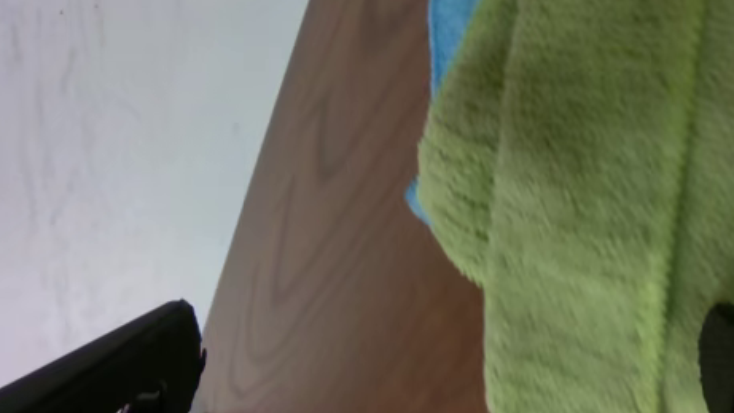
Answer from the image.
Q: Tell me the gap between the fingertips and the green cloth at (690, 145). Report lengths in cm. Number only.
A: 5.9
